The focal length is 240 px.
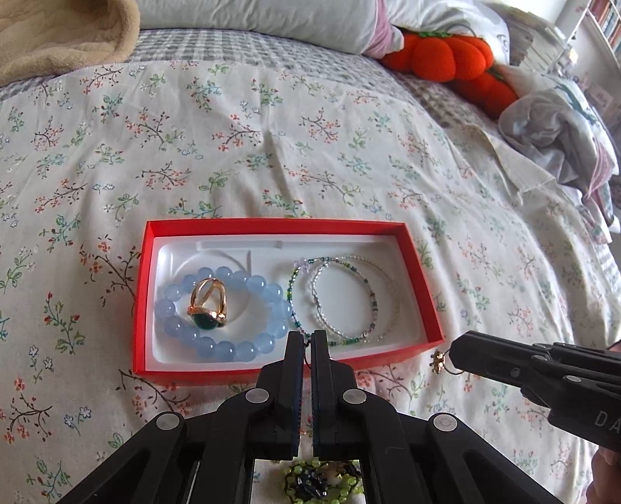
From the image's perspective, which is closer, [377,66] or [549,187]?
[549,187]

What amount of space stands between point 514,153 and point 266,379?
1.947 feet

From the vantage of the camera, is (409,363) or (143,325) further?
(409,363)

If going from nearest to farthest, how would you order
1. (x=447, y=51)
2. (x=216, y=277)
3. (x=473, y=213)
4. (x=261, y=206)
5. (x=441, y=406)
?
(x=216, y=277) → (x=441, y=406) → (x=261, y=206) → (x=473, y=213) → (x=447, y=51)

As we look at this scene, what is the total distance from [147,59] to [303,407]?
0.46 meters

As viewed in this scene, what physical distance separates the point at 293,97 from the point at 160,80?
0.596 feet

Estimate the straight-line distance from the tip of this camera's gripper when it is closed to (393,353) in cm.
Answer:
5.3

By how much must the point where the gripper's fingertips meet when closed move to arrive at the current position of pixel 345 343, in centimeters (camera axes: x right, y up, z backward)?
(2.1, -1.5, -3.8)

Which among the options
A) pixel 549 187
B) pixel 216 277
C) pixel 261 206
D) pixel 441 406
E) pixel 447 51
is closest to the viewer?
pixel 216 277

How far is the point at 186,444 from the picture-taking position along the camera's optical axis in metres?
0.06

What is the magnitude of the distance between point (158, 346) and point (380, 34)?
2.405 feet

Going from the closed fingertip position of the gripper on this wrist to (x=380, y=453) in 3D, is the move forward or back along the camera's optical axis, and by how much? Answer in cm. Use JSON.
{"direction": "back", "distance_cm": 7.4}

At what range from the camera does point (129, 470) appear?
45mm

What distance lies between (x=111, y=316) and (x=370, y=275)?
7.37 inches

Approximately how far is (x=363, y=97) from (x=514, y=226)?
30.7 cm

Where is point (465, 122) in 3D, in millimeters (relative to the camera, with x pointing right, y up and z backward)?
(328, 295, -492)

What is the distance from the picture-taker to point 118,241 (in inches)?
7.57

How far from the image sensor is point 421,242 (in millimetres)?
281

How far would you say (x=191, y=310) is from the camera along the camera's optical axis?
0.469 feet

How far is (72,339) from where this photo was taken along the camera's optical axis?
143mm

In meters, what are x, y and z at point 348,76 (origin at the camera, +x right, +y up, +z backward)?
(0.065, 0.319, -0.419)

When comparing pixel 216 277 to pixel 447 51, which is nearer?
pixel 216 277

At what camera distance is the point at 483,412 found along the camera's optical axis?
199mm

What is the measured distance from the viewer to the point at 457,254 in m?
0.29

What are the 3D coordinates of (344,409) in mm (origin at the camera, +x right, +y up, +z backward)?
(10, -42, -73)

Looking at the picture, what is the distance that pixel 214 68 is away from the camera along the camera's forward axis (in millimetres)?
302

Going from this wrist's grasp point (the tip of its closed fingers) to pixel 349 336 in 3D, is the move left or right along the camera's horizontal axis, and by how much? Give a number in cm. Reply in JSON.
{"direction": "right", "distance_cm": 2.4}
